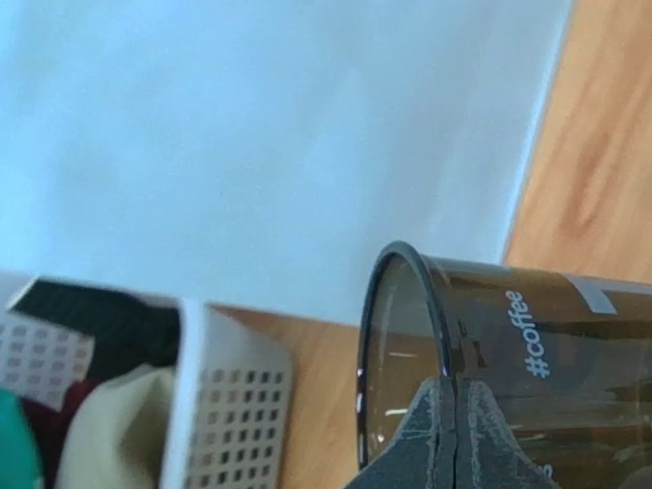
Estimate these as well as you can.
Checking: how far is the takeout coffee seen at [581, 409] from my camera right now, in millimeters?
The takeout coffee seen at [581, 409] sits about 148 millimeters away.

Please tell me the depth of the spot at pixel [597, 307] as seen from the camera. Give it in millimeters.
Around 164 millimeters.

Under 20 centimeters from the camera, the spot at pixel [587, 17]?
no

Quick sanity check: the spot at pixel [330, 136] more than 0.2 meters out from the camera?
yes

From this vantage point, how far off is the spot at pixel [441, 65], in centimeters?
About 34.4 centimeters.

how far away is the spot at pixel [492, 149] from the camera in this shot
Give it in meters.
0.386 meters.

